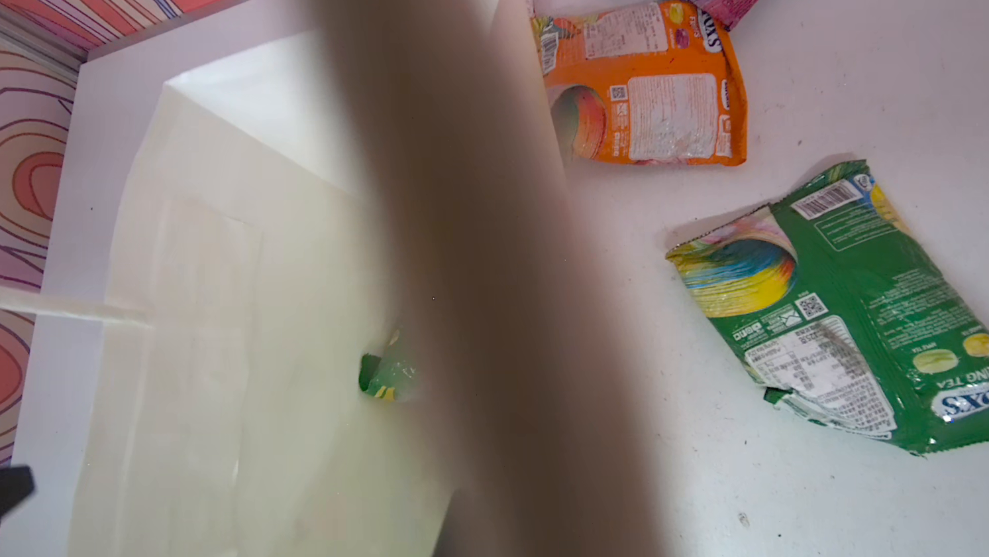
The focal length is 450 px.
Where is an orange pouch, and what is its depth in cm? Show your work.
Pixel: (643, 80)
Edges: (633, 6), (653, 163)
Apparent size = sqrt((653 - 633)^2 + (163 - 6)^2) = 158 px
Physical size ≈ 11.9 cm
Distance from the camera = focal length * physical size / apparent size = 450 * 11.9 / 158 = 33.9 cm
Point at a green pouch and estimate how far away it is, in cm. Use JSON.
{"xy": [833, 306], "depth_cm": 26.0}
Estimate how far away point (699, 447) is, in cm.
30.0
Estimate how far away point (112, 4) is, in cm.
61.4
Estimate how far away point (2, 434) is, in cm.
59.4
